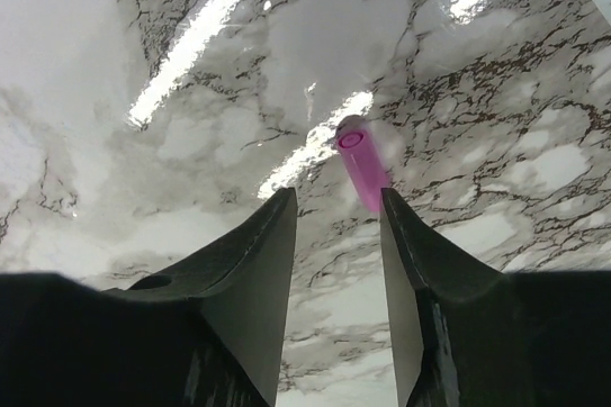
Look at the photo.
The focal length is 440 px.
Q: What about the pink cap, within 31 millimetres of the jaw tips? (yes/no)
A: yes
